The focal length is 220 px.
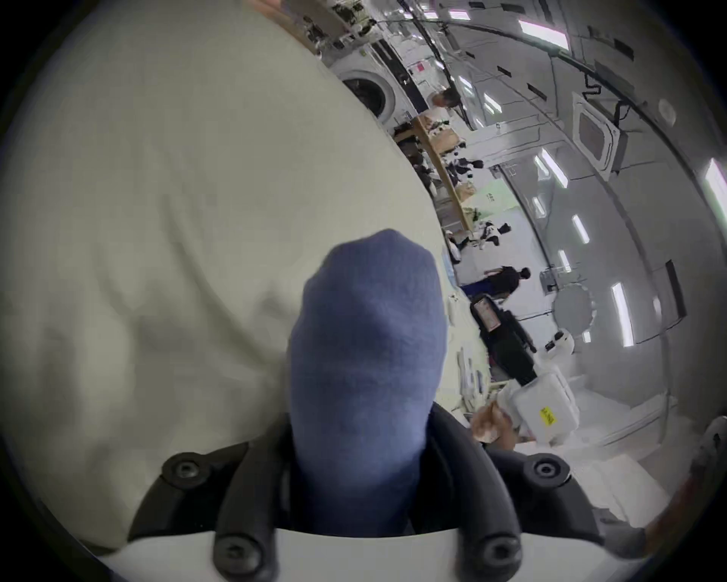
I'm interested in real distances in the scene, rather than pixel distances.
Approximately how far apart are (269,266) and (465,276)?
5.155 metres

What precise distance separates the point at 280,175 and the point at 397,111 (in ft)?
4.406

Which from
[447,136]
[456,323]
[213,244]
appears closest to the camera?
[213,244]

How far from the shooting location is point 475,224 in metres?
3.902

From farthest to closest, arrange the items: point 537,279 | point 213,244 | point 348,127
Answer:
1. point 537,279
2. point 348,127
3. point 213,244

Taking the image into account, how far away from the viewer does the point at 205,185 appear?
0.123 meters

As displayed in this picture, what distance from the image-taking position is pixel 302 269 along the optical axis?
0.654ft

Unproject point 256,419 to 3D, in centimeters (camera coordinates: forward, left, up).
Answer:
(12.5, 7.6, -9.1)

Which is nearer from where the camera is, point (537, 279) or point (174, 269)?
point (174, 269)

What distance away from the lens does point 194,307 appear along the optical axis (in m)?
0.108

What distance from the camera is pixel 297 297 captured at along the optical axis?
186mm

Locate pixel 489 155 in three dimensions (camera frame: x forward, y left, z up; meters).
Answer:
(5.012, -3.821, 4.159)

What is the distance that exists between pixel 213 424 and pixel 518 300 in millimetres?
6958

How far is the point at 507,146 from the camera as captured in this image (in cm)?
457.1

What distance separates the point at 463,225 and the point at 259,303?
2.486 meters

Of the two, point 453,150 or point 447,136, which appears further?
point 453,150

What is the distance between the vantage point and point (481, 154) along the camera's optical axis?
502.1 cm

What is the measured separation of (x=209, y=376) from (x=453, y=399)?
63.6 centimetres

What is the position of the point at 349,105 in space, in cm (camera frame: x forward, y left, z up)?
(47.8, 4.2, 54.4)

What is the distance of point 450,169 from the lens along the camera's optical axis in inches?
77.94

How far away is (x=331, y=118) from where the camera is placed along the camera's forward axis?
0.342 m

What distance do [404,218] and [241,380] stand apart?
20.99 inches

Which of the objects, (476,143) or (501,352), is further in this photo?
(476,143)
